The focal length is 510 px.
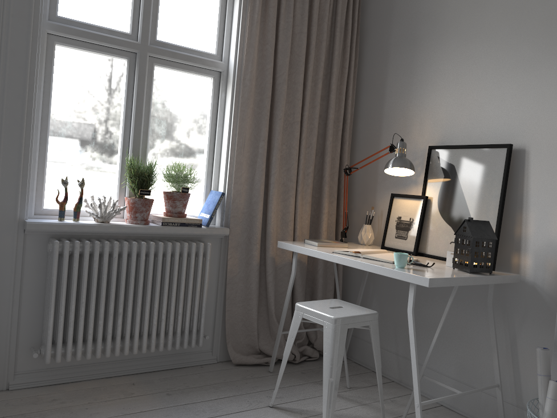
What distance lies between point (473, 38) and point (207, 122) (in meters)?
1.56

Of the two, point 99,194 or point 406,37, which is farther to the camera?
point 406,37

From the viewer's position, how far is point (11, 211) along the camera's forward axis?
238 cm

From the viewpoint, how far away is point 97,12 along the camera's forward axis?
265 cm

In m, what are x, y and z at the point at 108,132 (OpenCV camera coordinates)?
(-0.92, -0.42, 2.74)

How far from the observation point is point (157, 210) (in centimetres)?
293

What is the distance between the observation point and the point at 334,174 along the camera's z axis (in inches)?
130

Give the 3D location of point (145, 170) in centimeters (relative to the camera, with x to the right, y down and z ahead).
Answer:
(-71, -21, 269)

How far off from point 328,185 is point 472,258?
1167 millimetres

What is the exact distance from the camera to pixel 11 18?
2309 mm

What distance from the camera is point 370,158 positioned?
10.8 ft

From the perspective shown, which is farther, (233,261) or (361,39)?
(361,39)

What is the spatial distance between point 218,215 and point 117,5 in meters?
1.29

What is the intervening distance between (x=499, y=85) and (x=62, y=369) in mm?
2650

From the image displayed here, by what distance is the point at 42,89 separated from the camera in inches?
98.3

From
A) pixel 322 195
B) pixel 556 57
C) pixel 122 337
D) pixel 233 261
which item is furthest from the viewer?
pixel 322 195

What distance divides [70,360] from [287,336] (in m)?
1.28

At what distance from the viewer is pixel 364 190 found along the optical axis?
10.9ft

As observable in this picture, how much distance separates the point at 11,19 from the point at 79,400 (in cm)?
180

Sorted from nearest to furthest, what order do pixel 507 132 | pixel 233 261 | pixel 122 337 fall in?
1. pixel 507 132
2. pixel 122 337
3. pixel 233 261

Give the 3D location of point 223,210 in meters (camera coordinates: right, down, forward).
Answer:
(-0.33, 0.01, 3.03)

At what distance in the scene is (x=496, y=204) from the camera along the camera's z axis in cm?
246
